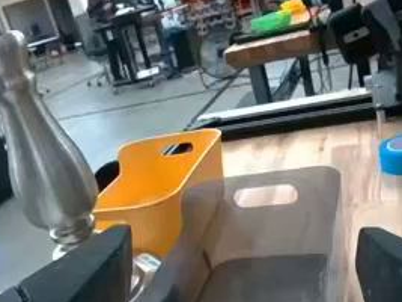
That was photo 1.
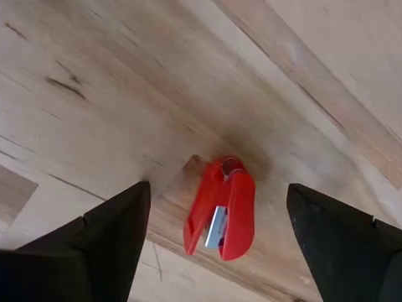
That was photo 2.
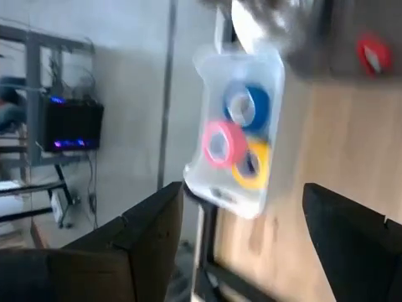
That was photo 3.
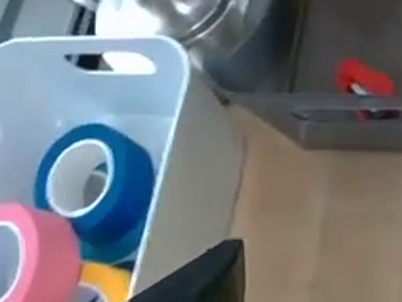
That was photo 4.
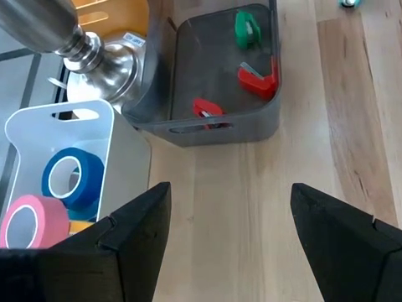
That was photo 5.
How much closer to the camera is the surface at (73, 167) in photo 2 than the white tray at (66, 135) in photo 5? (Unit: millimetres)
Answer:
225 millimeters.
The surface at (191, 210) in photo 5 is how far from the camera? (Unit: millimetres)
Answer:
Around 276 millimeters.
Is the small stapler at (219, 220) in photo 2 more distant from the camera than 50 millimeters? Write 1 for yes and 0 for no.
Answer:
1
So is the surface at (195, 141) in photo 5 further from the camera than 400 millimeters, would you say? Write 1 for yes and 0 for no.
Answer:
0
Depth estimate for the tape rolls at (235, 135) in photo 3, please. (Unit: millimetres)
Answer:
Around 344 millimeters.
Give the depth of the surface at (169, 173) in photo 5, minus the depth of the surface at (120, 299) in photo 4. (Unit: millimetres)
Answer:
45 millimeters.
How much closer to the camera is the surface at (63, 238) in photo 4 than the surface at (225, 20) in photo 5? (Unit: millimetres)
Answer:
71 millimeters.
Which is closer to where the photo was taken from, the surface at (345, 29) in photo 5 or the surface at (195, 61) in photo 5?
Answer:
The surface at (345, 29) in photo 5.
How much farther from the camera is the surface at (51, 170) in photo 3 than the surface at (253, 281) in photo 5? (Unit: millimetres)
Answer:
2888 millimeters.
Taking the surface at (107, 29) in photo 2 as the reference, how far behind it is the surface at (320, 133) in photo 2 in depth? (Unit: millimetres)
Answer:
Around 30 millimeters.
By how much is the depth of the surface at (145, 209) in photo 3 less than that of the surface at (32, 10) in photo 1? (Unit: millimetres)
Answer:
5196 millimeters.
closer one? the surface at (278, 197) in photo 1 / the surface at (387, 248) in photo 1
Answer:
The surface at (387, 248) in photo 1.
